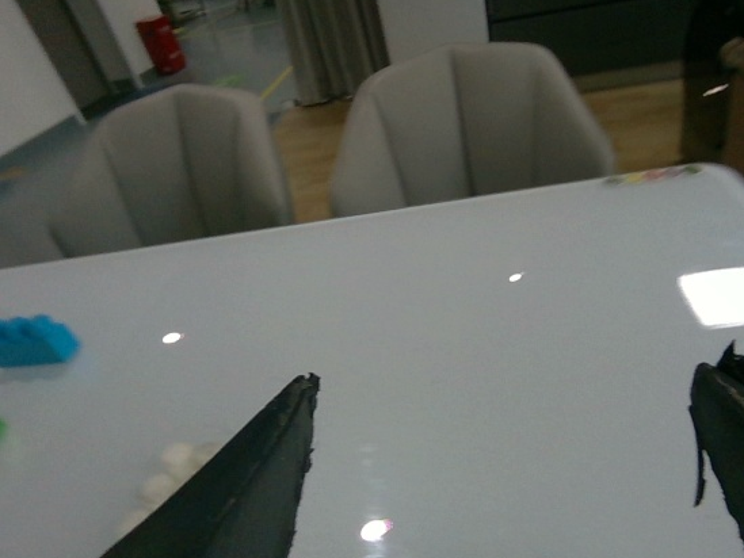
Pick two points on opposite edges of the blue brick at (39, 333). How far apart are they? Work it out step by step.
Actual size ≈ 6.5 cm
Edges: (38, 314), (41, 366)
Size in the image = √((41 - 38)² + (366 - 314)²) = 52 px
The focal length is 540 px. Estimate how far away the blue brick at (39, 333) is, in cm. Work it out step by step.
Depth = focal length · actual size / size in the image = 540 · 6.5 / 52 = 67.5 cm
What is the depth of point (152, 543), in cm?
6.3
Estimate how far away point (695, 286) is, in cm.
58.7
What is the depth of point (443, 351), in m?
0.568
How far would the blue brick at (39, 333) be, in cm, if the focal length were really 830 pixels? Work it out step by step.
Depth = focal length · actual size / size in the image = 830 · 6.5 / 52 = 103.8 cm
